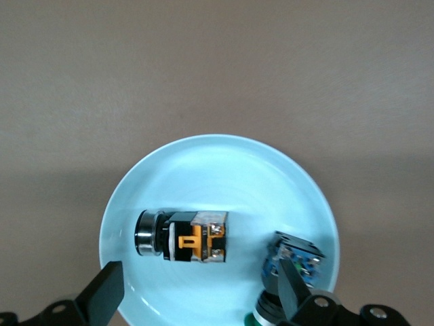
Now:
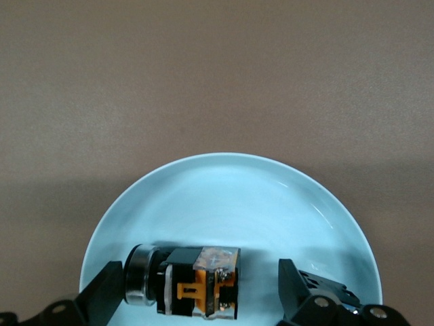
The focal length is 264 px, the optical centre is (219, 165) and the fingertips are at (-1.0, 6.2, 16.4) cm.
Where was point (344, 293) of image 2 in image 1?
[309, 247]
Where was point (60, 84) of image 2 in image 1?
[79, 75]
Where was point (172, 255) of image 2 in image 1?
[173, 216]
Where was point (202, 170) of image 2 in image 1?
[198, 148]
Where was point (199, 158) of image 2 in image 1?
[195, 139]
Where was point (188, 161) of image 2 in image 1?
[186, 141]
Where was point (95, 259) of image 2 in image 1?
[110, 222]
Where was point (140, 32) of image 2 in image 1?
[145, 31]
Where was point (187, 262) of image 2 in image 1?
[186, 220]
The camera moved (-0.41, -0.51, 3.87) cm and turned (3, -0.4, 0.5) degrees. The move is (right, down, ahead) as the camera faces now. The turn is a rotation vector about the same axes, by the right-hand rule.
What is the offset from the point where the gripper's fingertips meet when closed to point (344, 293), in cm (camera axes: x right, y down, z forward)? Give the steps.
Same point in image 1: (309, 247)
Lens distortion: small
Corrected for the turn = (309, 247) rotated by (-3, 0.4, -0.5) degrees = (313, 262)
Parallax in x = 313 − 344 = -31 px
Pixels from centre = 313 − 219 = 94 px
Depth = (focal length × move right − pixels from centre × move ahead) ÷ parallax = (264 × (-0.41) − 94 × 3.87) ÷ (-31) = (-108.24 − 363.78) ÷ (-31) = -472.02 ÷ (-31) = 15.2 cm
Right of the camera = (x − centre x) × depth ÷ focal length = (344 − 219) × 15.2 ÷ 264 = 7.2 cm
Down from the camera = (y − centre y) × depth ÷ focal length = (293 − 165) × 15.2 ÷ 264 = 7.4 cm
From the fingertips = (right, down, depth) − fingertips = (7.2, 7.4, 15.2) − (-1.0, 6.2, 16.4) = (8.2, 1.2, -1.2) cm
Between the fingers? no
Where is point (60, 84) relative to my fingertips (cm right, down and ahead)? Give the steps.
Same point in image 1: (79, 75)
Lens distortion: small
Corrected for the turn = (79, 75) rotated by (-3, 0.4, -0.5) degrees = (83, 92)
Parallax in x = 83 − 60 = 23 px
Pixels from centre = 83 − 219 = -136 px
Depth = (focal length × move right − pixels from centre × move ahead) ÷ parallax = (264 × (-0.41) − (-136) × 3.87) ÷ 23 = (-108.24 − (-526.32)) ÷ 23 = 418.08 ÷ 23 = 18.2 cm
Right of the camera ≈ -11.1 cm
Down from the camera ≈ -5.7 cm
From the fingertips = (right, down, depth) − fingertips = (-11.1, -5.7, 18.2) − (-1.0, 6.2, 16.4) = (-10.1, -11.9, 1.8) cm
Between the fingers? no
